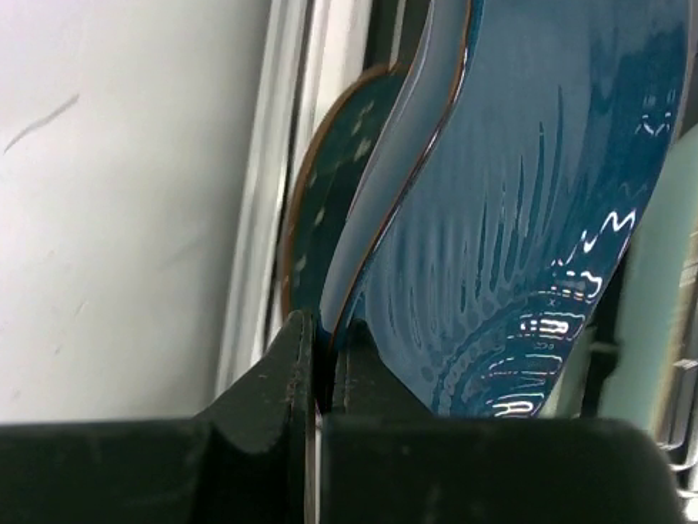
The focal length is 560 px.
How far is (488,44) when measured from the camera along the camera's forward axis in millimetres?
149

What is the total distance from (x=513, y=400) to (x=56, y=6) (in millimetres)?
417

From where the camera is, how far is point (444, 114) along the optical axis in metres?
0.108

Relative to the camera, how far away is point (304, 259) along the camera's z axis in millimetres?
305

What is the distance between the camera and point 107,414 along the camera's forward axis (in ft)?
1.787

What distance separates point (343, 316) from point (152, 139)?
46.4 centimetres

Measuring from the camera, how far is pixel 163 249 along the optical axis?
57.3cm

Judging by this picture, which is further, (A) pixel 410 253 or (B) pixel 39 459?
(A) pixel 410 253

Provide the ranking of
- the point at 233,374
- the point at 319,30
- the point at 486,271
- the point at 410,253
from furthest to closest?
the point at 233,374 > the point at 319,30 > the point at 486,271 > the point at 410,253

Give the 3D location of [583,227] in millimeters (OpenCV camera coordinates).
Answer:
(81, -12, 192)

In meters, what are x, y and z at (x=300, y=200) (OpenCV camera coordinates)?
(-0.023, -0.029, 0.265)

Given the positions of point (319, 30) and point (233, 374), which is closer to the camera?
point (319, 30)

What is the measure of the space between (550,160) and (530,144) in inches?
0.43

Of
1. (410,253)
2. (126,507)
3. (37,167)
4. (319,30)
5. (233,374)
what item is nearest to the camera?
(126,507)

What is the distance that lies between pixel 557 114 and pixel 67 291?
43.4 centimetres

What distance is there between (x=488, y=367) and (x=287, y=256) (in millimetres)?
114

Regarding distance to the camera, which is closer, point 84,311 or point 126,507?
point 126,507

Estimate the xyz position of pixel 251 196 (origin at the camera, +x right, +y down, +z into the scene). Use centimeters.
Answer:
(-10.0, -6.8, 58.3)

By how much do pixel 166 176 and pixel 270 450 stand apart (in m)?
0.532

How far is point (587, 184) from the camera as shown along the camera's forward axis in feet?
0.607

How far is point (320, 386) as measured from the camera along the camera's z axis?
0.119 m

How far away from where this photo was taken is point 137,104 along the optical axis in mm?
502

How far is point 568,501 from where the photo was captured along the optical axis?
0.031 metres
